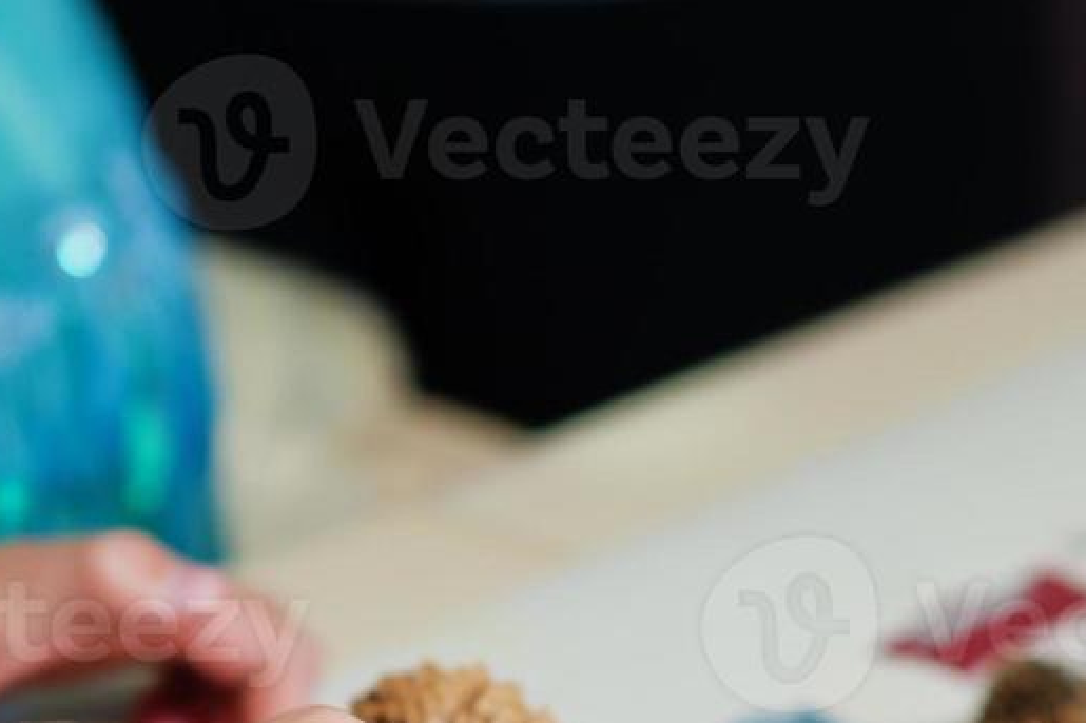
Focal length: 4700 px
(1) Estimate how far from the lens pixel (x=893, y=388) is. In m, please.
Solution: 1.55
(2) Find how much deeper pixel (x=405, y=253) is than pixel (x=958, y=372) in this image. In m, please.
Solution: 0.72
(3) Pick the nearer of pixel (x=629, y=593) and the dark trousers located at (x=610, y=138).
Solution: pixel (x=629, y=593)
